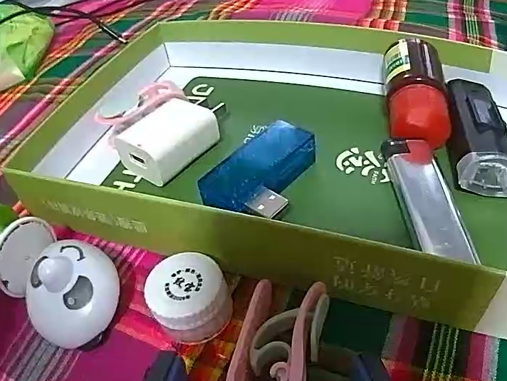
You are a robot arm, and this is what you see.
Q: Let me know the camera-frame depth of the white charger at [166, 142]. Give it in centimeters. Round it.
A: Around 19 centimeters.
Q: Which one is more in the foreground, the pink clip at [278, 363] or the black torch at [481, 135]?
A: Closer: the pink clip
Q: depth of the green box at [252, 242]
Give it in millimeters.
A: 140 millimeters, roughly.
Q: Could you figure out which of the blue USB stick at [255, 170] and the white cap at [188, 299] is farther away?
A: Looks like the blue USB stick.
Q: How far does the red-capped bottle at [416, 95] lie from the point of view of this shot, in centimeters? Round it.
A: Somewhere near 18 centimeters.
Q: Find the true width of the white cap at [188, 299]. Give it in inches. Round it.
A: Looks like 1 inch.
